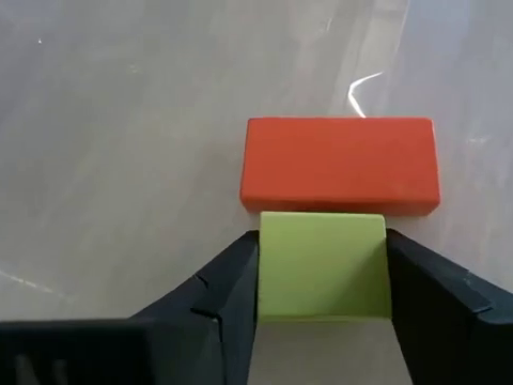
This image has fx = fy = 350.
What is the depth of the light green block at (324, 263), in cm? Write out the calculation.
Actual size ≈ 2.8 cm
Endpoints: (324, 213), (324, 320)
Size in the image = 320 − 213 = 107 px
Depth = focal length × actual size / size in the image = 350 × 2.8 / 107 = 9.2 cm
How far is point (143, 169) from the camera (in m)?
0.121
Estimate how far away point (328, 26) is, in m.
0.137
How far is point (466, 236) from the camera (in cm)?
10.3
